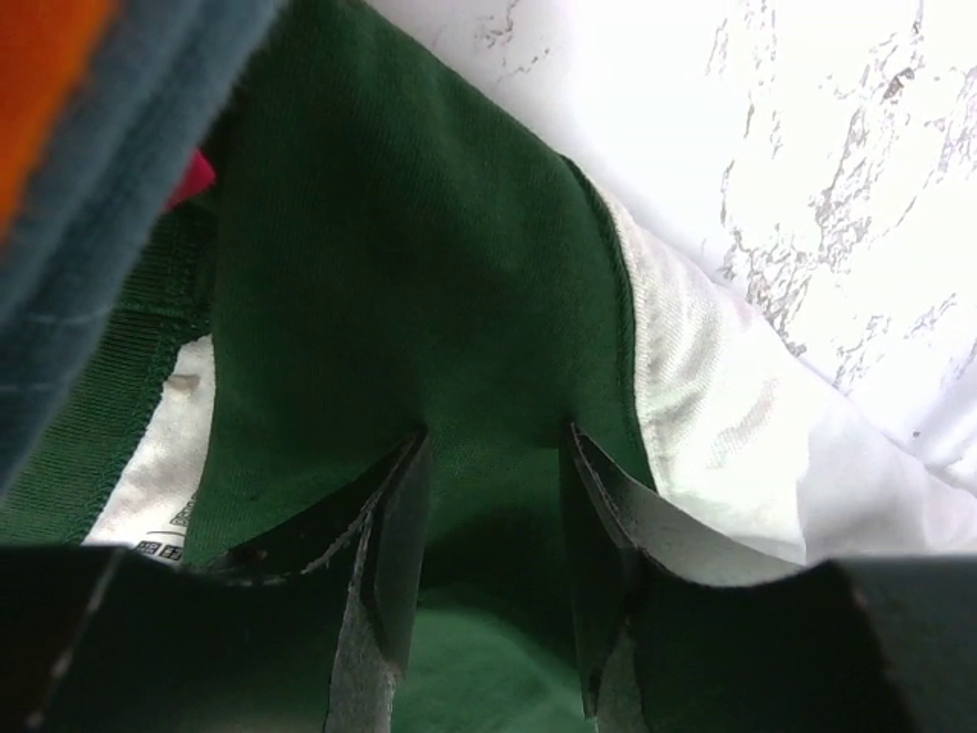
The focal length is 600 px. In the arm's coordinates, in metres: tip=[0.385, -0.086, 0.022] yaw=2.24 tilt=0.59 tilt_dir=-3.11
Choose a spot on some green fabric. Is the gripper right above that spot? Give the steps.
Green fabric: pixel (52, 504)
Spot straight below the gripper: (490, 443)
Gap right in the picture ≈ -0.096 m
Gap up in the picture ≈ 0.001 m
Picture right, in the arm's axes = (cos(yaw), sin(yaw)) = (cos(2.24), sin(2.24)) = (-0.620, 0.784)
Picture up, in the arm's axes = (-sin(yaw), cos(yaw)) = (-0.784, -0.620)
Move = gap right × picture right + gap up × picture up = -0.096 × (-0.620, 0.784) + 0.001 × (-0.784, -0.620) = (0.059, -0.076) m
Target = tip + move = (0.385, -0.086) + (0.059, -0.076) = (0.444, -0.162) m
Distance to move = √(0.059² + (-0.076)²) = 0.096 m
Lined up (within 0.02 m)? 0.096 ≥ 0.02, so no
